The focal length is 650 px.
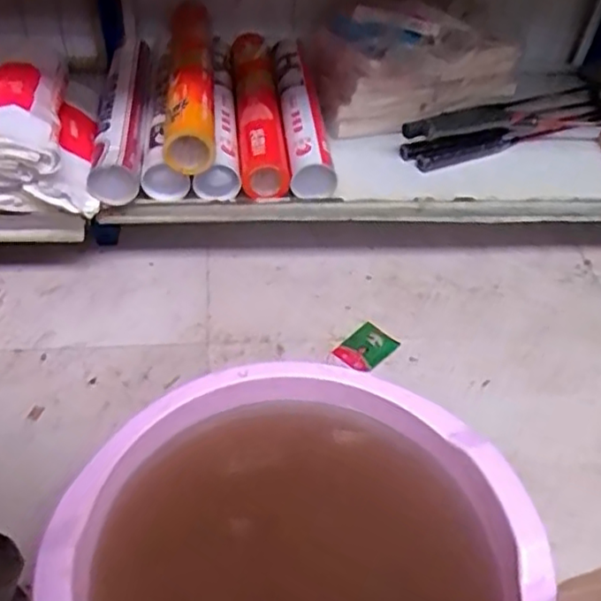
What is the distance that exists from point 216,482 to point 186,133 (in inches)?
16.37

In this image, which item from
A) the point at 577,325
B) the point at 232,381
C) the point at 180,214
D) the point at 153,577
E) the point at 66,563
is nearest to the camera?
the point at 66,563

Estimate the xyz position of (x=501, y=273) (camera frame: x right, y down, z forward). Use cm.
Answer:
(30.8, -4.1, 100.9)

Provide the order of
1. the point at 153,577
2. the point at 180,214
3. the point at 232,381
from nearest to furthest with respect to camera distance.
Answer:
the point at 232,381 → the point at 153,577 → the point at 180,214

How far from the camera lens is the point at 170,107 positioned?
820mm

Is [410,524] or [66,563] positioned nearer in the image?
[66,563]

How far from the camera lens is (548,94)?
4.111 feet

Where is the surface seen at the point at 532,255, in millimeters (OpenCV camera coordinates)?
(373, -72, 1059)

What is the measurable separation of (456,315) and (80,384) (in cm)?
52.4

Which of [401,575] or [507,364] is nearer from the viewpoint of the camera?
[401,575]

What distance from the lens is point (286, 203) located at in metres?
0.888

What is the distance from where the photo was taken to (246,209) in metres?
0.883

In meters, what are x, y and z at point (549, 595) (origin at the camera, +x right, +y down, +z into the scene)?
(0.194, 0.230, 0.516)

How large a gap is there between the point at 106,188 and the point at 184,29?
302 mm

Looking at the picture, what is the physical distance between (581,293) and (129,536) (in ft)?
2.451

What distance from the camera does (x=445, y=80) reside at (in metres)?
0.961

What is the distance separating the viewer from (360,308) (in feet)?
3.043

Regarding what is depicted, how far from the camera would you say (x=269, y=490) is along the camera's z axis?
70.8cm

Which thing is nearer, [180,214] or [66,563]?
[66,563]

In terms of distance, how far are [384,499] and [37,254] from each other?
60.7 cm

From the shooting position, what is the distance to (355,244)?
1.048m

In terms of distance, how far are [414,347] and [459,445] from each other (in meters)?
0.293

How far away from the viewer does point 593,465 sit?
80.6 cm
